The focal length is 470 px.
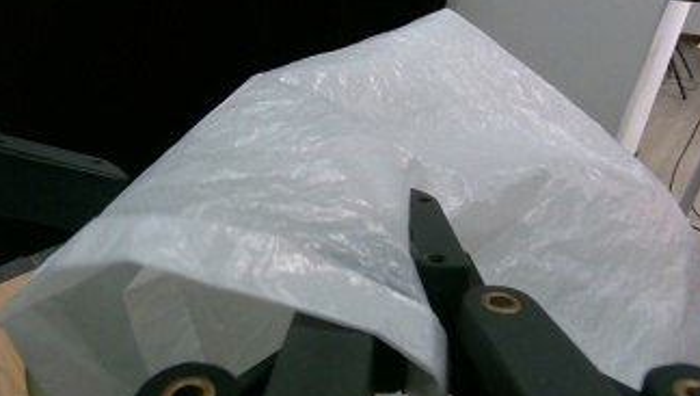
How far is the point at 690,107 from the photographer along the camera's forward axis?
3.123 metres

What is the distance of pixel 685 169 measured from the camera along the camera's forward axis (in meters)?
2.219

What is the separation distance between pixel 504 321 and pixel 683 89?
13.923 feet

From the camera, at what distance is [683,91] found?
3.423 m

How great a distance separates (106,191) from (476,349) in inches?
5.24

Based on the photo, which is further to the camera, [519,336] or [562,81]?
[562,81]

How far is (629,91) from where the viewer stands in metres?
1.589

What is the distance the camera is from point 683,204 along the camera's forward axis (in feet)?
5.405

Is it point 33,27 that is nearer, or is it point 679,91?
point 33,27

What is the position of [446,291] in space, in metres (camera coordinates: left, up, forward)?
(-0.016, -0.015, 0.077)

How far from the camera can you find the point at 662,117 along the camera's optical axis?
9.571 feet

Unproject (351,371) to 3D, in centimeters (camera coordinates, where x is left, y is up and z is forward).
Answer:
(0.0, -2.1, 5.7)

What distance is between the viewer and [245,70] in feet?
4.688

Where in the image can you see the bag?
(325, 189)

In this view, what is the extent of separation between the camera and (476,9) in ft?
5.799

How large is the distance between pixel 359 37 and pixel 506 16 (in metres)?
0.564

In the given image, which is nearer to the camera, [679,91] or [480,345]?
[480,345]
